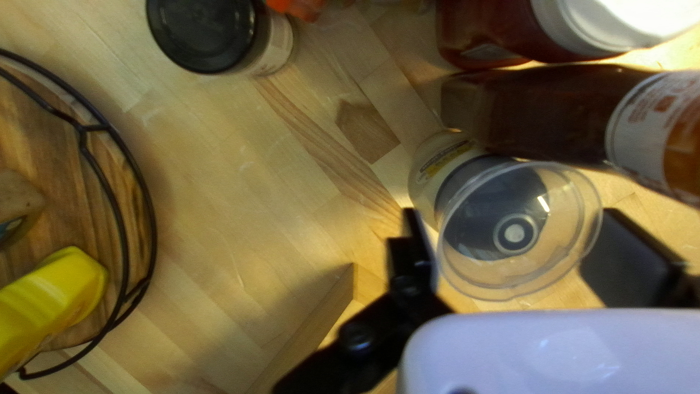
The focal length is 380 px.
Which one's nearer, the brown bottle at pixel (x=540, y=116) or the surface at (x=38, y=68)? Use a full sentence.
The nearer to the camera, of the brown bottle at pixel (x=540, y=116) and the surface at (x=38, y=68), is the brown bottle at pixel (x=540, y=116).
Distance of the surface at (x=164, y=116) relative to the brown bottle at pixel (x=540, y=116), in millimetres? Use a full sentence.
The vector from the brown bottle at pixel (x=540, y=116) to the surface at (x=164, y=116) has a length of 241 mm.
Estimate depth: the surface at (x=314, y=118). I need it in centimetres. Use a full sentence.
The surface at (x=314, y=118) lies at roughly 26.9 cm from the camera.
